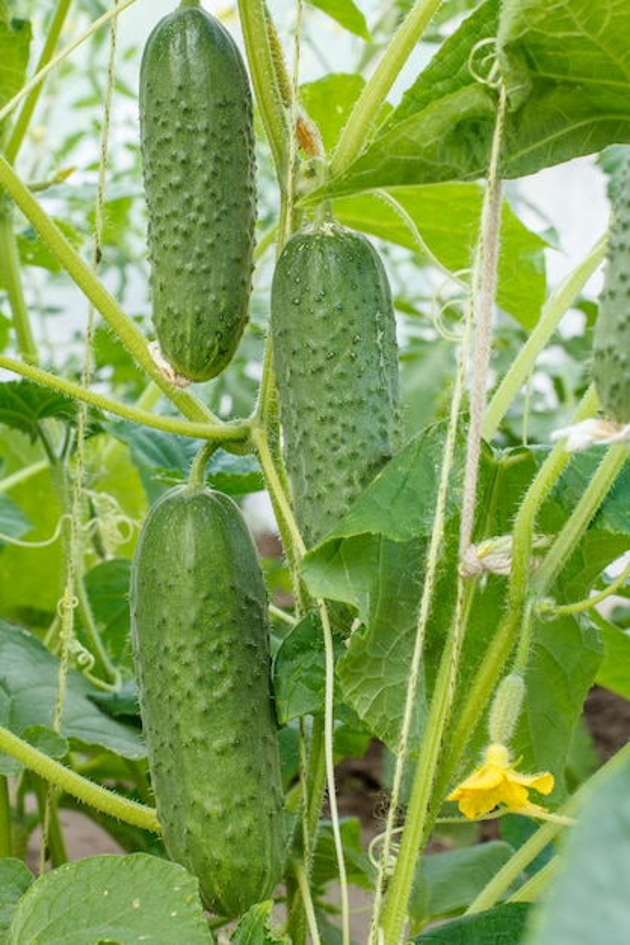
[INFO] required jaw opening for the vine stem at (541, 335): 6 mm
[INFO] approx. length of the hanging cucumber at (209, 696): 135 mm
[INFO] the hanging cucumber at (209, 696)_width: 40 mm
